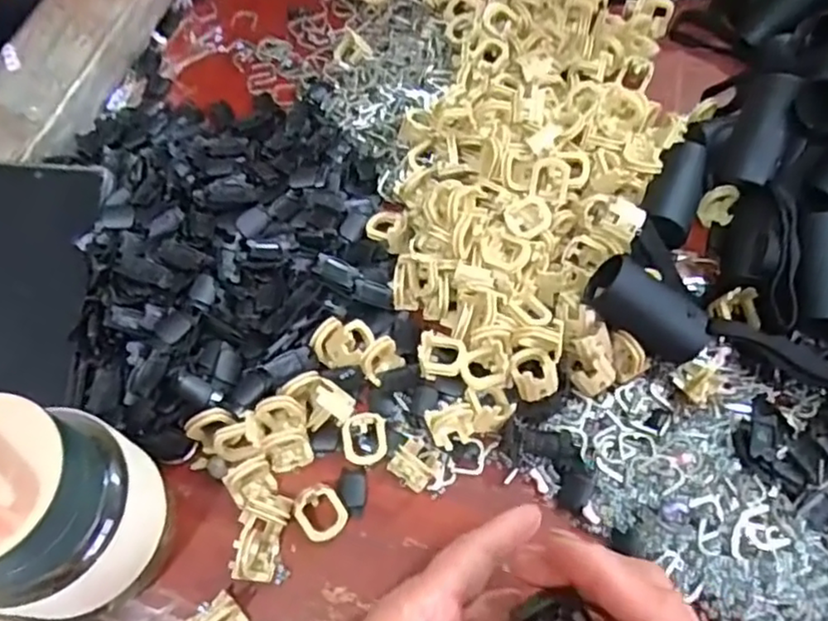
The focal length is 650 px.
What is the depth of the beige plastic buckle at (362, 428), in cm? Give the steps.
Opposite edges: (365, 412), (365, 467)
Physical size: about 2.7 cm
Apparent size = 467 - 412 = 55 px
Distance from the camera = focal length * physical size / apparent size = 650 * 2.7 / 55 = 31.9 cm
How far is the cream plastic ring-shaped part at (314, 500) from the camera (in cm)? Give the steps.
Opposite edges: (304, 489), (335, 536)
Physical size: about 2.7 cm
Apparent size = sqrt((335 - 304)^2 + (536 - 489)^2) = 56 px
Distance from the camera = focal length * physical size / apparent size = 650 * 2.7 / 56 = 31.3 cm
